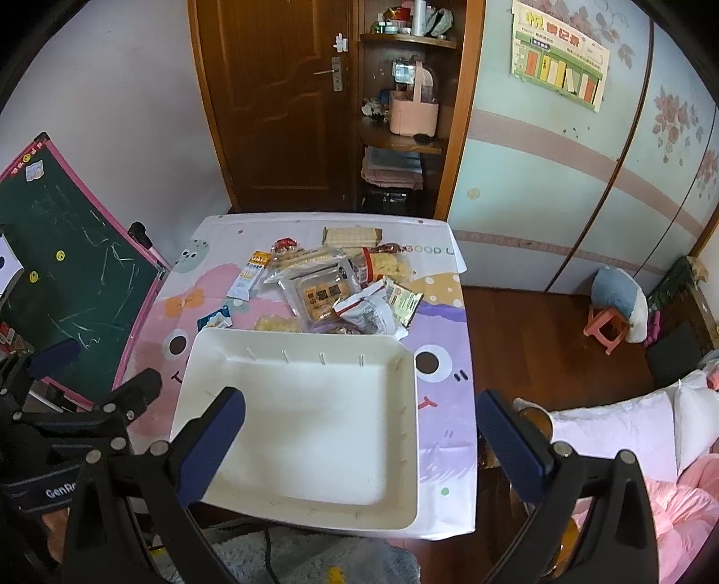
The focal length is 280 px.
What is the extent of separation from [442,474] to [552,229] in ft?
3.883

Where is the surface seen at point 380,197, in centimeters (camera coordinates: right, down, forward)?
(9.5, -52.8, 122.4)

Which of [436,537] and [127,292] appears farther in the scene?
[127,292]

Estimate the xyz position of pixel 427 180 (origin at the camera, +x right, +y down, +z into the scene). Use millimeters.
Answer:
(291, -557, 1073)

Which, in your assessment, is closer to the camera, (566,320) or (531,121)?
(531,121)

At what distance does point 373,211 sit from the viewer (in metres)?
1.306

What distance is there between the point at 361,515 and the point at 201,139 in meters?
1.778

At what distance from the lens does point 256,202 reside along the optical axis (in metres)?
1.678

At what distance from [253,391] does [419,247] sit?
1.440 feet

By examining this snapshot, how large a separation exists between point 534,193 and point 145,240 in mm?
1412

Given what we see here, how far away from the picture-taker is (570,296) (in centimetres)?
136.2

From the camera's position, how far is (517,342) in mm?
1194

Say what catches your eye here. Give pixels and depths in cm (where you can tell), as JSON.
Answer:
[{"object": "large white tray", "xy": [306, 422], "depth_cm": 37.1}, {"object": "pink stool", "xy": [605, 330]}]

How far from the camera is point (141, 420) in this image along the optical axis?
0.348m

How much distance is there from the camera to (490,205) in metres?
0.959

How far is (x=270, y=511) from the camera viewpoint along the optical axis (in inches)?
9.98

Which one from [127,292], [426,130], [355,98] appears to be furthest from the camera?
[355,98]

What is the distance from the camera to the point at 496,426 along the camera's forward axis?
3.58 inches
